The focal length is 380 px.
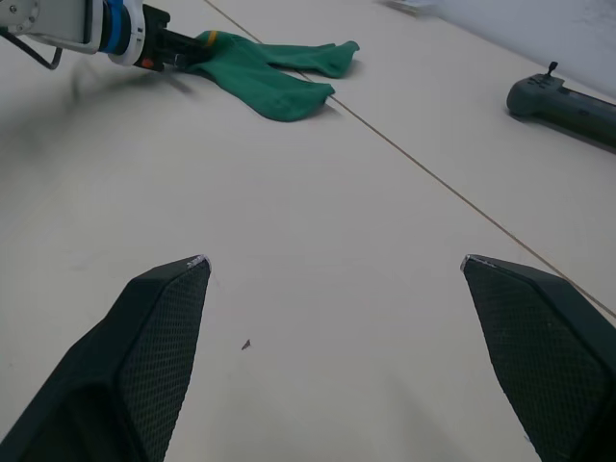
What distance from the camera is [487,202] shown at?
0.30m

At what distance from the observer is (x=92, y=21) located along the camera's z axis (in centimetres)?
31.2

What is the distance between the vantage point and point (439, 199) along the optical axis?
0.30m

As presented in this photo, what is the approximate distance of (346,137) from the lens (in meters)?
0.35

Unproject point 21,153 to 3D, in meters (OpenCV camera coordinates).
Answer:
(-0.222, -0.059, 0.290)

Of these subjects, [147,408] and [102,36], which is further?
[102,36]

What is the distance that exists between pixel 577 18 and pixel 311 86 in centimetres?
44.5

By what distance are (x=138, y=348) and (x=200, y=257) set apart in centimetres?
4.2

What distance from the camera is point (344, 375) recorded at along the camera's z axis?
0.605 ft

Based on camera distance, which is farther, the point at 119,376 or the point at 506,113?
the point at 506,113

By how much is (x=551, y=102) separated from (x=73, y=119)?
480mm

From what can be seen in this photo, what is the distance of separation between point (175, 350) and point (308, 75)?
0.42 m

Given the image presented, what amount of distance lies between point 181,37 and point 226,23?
6.82 inches

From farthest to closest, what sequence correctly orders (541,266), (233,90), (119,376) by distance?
(233,90) > (541,266) > (119,376)

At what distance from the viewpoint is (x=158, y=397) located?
68mm

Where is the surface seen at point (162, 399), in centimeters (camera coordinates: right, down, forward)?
(-2.7, 3.2, 7.0)

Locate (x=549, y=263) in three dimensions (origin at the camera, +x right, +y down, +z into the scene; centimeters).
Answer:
(16.9, 2.3, 26.0)

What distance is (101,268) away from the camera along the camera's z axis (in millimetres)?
225

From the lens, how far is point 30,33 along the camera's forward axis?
284 mm

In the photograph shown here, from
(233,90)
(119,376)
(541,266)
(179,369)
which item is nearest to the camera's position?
(119,376)

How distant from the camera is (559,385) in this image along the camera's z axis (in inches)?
2.55

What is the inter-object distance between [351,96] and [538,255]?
9.86 inches
